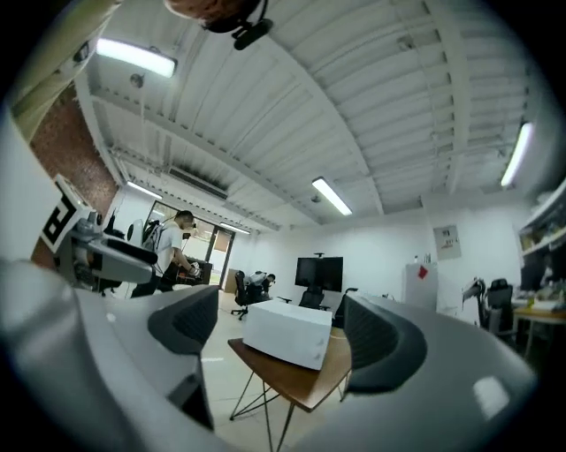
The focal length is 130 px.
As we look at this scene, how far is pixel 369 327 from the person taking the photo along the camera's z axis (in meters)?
0.052

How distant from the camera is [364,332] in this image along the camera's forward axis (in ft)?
0.176

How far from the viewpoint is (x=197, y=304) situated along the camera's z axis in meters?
0.055

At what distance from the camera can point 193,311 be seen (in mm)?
51

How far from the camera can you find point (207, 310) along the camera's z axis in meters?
0.062
